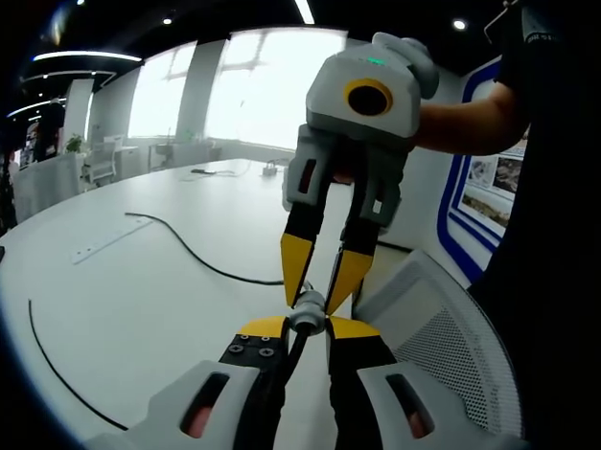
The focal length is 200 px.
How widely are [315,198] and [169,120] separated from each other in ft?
13.062

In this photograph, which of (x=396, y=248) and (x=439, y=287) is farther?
(x=396, y=248)

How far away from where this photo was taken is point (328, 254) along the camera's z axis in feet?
1.755

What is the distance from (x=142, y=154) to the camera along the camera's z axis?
2580 mm

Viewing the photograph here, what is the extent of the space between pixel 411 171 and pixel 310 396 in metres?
2.366

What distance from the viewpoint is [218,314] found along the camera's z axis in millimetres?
282

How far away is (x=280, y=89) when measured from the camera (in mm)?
2201

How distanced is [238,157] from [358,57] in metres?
2.858

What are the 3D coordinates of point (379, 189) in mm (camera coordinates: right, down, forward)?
(57, -26, 139)

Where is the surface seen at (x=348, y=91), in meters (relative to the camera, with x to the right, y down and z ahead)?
(0.027, -0.078, 0.097)

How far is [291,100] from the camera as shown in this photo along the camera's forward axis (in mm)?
2219

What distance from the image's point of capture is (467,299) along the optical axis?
170 mm

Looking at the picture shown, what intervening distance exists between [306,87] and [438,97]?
64.46 inches

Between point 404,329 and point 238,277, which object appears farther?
point 238,277

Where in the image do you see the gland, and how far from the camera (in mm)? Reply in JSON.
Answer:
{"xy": [305, 315], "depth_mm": 111}

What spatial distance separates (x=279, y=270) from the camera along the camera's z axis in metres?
0.429

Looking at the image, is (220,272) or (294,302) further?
(220,272)

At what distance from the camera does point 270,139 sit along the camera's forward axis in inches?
97.75

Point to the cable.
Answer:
(295, 351)
